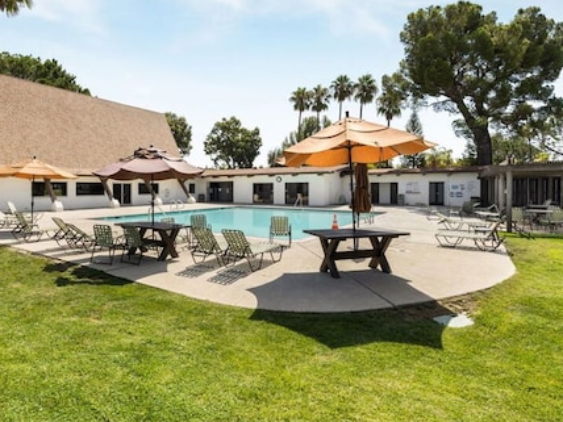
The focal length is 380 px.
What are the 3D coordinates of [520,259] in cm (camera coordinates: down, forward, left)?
(117, 997, -582)

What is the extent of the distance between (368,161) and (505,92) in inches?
1117

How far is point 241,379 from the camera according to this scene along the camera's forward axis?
3.76 m

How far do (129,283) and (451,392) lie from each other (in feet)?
18.8

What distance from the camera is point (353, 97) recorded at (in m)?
51.8

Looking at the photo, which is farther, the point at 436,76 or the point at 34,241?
the point at 436,76

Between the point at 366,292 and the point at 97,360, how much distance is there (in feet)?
14.7

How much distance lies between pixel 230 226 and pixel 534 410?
54.7 feet

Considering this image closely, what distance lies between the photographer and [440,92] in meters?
33.1

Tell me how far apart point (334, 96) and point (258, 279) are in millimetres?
48857

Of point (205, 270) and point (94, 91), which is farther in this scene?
point (94, 91)

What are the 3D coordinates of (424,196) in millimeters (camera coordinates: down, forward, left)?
(-1216, 30994, -11124)

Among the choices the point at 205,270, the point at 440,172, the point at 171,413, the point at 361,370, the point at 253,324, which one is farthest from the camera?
the point at 440,172

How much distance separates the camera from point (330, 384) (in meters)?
3.75

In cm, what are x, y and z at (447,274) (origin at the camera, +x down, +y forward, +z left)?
(128, 826, -340)

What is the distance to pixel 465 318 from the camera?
5.81 m

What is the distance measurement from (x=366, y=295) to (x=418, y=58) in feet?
101

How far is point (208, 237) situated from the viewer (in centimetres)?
899

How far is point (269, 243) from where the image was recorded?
11749 mm

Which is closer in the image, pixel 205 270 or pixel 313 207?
pixel 205 270

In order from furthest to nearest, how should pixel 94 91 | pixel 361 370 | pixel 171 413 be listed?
1. pixel 94 91
2. pixel 361 370
3. pixel 171 413

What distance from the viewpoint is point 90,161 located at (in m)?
27.4

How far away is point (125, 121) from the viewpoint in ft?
110
